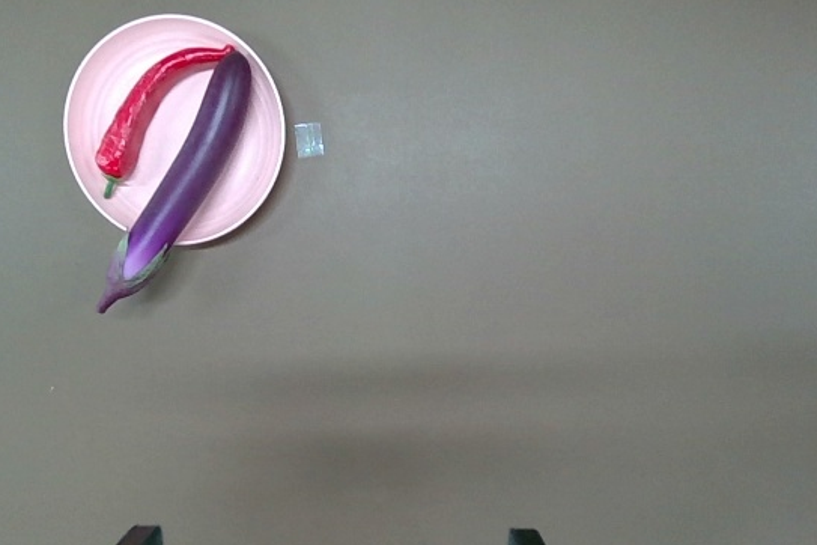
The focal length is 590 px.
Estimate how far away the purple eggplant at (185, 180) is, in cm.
50.8
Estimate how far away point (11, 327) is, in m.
0.567
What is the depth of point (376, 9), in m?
0.520
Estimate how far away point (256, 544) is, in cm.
58.7
